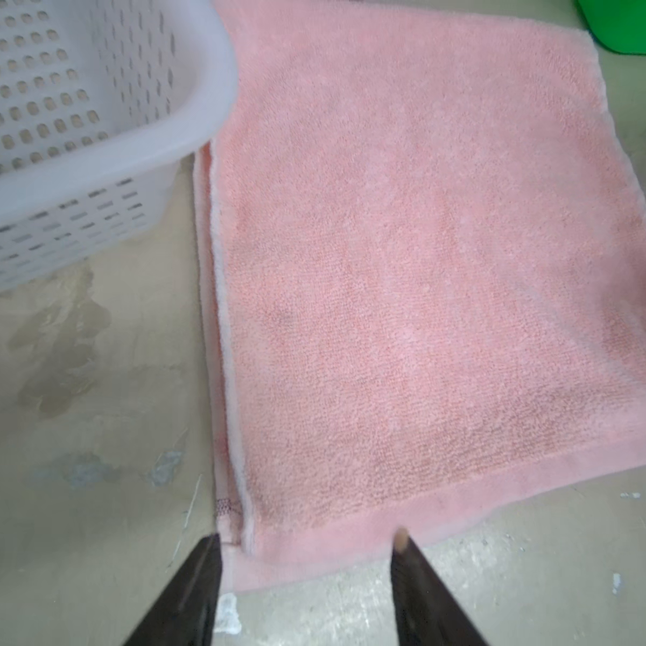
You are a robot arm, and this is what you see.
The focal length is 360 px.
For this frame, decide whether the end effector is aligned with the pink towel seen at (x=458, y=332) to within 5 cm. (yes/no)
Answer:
no
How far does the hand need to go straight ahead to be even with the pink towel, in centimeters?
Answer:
14.2 cm
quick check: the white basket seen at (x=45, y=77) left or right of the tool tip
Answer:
left
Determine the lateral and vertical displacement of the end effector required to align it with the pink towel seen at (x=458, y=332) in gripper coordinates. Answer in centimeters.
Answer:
10.1 cm right and 2.9 cm down
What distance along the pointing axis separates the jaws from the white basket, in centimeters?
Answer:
20.8 cm
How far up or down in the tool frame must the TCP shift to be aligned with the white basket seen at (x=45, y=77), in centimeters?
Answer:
10.9 cm up
